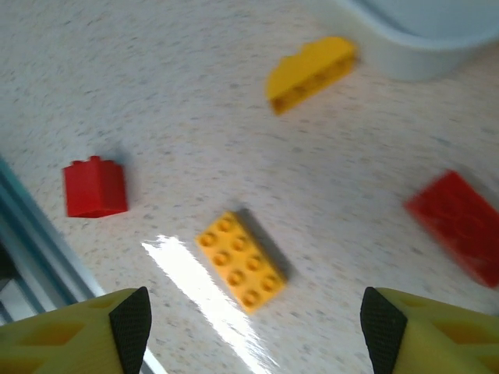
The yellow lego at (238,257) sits 20.3 centimeters from the camera.
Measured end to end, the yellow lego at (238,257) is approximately 6.2 centimeters.
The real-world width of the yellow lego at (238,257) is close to 3.3 centimeters.
